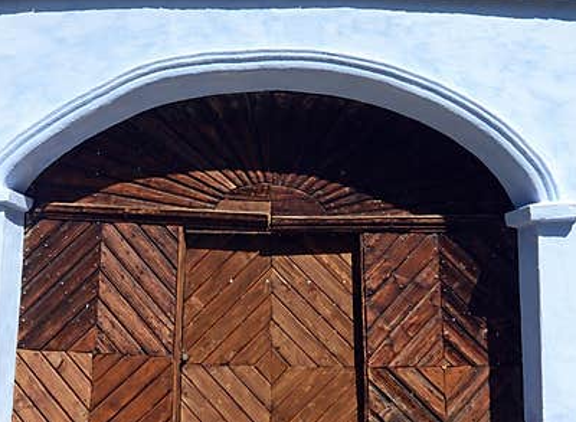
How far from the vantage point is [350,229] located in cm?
596

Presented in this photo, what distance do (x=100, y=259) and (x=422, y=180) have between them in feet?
8.69

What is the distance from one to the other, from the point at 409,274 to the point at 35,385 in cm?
305

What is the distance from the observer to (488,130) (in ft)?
18.2

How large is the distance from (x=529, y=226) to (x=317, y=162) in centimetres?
169

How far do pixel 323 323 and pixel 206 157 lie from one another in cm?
164

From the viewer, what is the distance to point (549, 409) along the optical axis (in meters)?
5.29

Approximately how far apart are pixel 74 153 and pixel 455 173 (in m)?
3.08

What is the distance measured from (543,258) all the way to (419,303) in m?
1.00

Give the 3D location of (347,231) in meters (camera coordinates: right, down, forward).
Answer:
(0.47, 0.17, 5.97)

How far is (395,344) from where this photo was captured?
19.1 feet

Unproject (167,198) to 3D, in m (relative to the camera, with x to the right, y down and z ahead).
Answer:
(-0.97, -0.10, 5.95)

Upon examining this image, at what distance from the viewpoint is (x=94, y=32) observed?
558 centimetres

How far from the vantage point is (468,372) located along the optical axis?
5807 mm

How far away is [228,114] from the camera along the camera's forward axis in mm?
6080

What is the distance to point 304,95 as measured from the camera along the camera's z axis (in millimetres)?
6098

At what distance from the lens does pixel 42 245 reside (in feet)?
19.1

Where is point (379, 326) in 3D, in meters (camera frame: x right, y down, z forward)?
(0.72, 0.91, 5.86)
